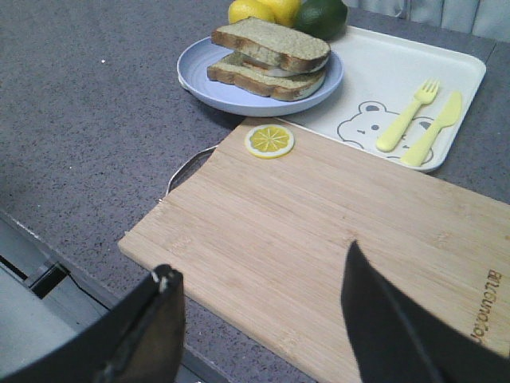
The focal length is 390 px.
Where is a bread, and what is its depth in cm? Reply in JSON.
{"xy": [229, 71], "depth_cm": 53.0}
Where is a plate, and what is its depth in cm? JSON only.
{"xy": [250, 103], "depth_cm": 51.1}
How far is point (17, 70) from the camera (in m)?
0.628
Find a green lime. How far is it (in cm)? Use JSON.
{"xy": [321, 19], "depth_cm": 60.0}
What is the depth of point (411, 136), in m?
0.478
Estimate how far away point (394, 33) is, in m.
0.659
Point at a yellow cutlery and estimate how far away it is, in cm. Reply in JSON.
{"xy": [449, 116], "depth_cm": 49.8}
